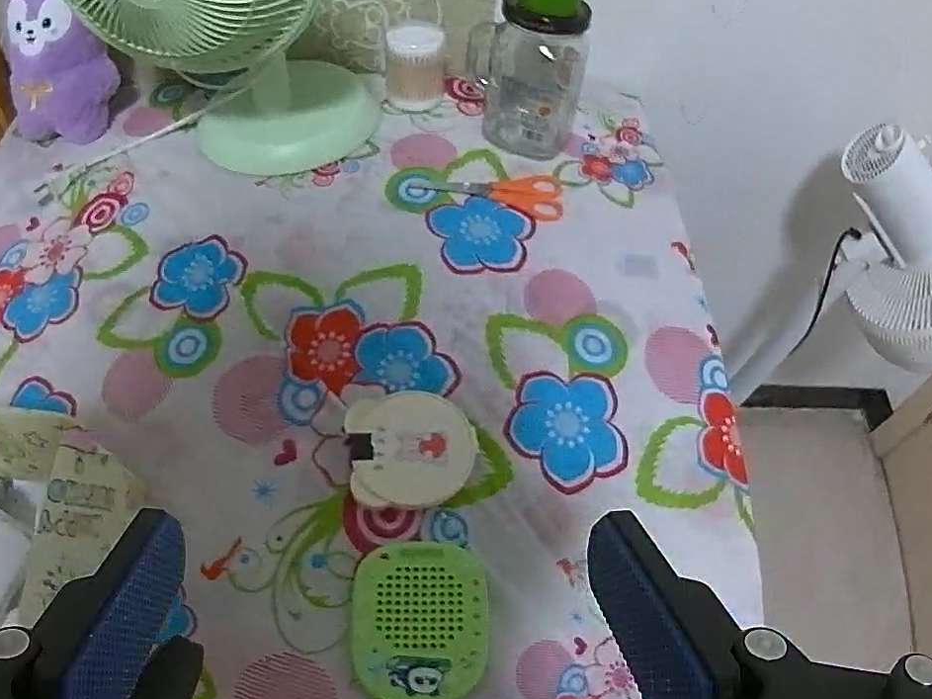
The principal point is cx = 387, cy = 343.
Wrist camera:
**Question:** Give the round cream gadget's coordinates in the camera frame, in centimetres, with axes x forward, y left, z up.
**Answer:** (35.4, -2.4, -5.2)

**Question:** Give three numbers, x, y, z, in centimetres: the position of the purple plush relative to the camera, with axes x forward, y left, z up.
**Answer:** (48.4, 31.2, 27.8)

